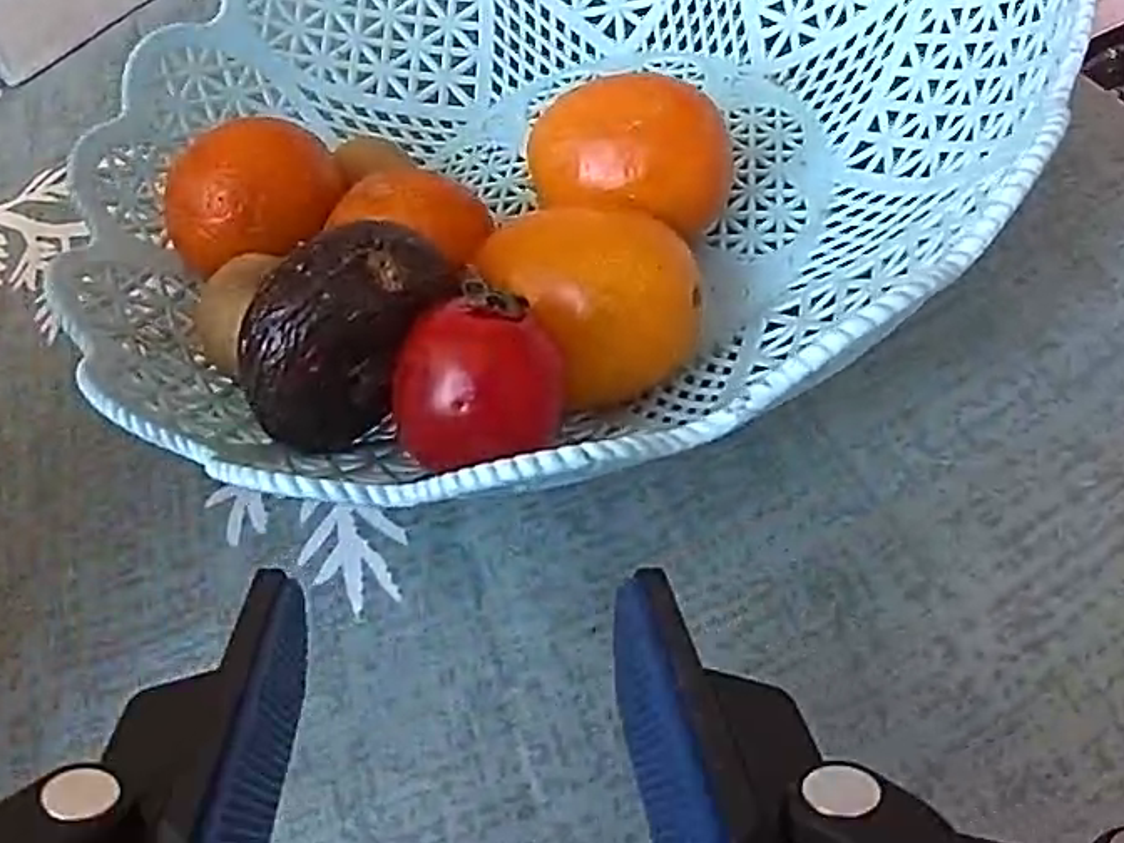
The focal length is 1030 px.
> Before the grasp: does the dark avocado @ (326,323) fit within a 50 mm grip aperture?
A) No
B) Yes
B) Yes
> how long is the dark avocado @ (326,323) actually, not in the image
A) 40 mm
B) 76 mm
A) 40 mm
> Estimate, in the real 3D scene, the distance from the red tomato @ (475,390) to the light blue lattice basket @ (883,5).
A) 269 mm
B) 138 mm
B) 138 mm
